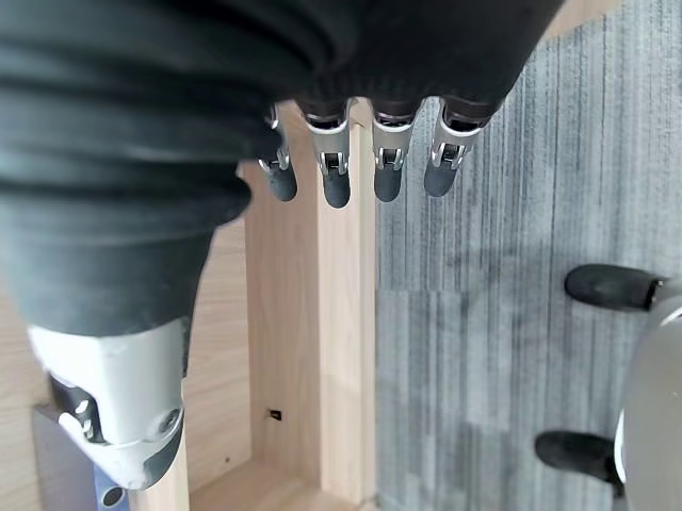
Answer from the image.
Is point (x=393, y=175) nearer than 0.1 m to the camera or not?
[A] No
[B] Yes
A
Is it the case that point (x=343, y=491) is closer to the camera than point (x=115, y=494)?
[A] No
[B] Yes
A
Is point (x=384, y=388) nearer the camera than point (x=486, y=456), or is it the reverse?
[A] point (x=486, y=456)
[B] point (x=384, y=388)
A
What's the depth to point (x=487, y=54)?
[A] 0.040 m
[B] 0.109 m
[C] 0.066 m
C
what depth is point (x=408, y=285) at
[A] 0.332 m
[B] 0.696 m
B
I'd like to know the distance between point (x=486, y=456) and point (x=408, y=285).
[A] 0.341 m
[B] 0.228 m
A
